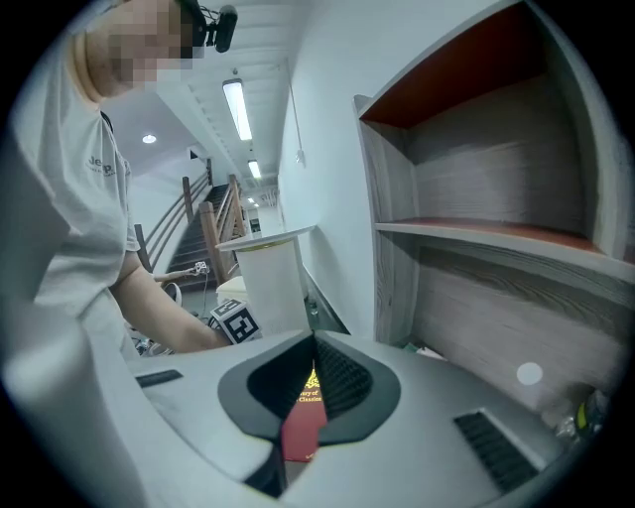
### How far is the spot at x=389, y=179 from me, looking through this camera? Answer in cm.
Depth: 24.9 centimetres.

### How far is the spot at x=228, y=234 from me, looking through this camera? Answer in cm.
Depth: 272.9 centimetres.

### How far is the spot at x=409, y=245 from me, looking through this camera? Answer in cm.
Depth: 28.8 centimetres.

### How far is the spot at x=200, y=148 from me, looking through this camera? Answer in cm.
Depth: 371.0 centimetres.

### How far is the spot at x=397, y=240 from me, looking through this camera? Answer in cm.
Depth: 27.8 centimetres.

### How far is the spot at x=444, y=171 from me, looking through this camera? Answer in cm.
Depth: 19.8 centimetres.

